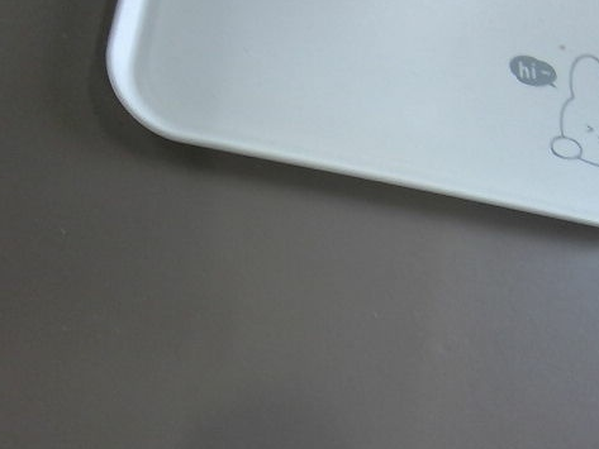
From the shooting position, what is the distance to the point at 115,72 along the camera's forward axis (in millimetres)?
236

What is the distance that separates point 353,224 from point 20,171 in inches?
5.43

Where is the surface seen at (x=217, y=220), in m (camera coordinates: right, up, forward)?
(-0.035, 0.002, 0.250)

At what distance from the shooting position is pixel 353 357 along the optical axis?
0.256 metres

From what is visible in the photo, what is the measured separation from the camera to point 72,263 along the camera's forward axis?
233mm

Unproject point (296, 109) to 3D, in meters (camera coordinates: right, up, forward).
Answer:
(-0.001, 0.051, 0.265)

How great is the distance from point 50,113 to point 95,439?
0.129 metres

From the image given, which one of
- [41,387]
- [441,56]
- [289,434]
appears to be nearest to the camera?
[41,387]

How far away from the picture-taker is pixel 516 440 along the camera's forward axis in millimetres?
270

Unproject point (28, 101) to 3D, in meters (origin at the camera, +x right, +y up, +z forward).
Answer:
(-0.107, 0.048, 0.238)

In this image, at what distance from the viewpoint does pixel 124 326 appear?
0.234 m

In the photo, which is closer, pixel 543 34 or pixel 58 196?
pixel 58 196

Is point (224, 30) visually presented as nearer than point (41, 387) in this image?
No

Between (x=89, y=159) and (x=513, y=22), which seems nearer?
(x=89, y=159)

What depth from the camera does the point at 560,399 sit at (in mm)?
279

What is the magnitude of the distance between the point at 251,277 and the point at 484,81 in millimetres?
154

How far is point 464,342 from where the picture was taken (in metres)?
0.271

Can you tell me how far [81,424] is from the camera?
0.225 m

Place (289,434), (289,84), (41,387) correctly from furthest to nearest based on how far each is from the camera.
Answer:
(289,84) > (289,434) > (41,387)

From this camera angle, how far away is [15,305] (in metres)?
0.226

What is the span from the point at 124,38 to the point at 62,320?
0.115m

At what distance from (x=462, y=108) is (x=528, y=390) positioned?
0.140 m
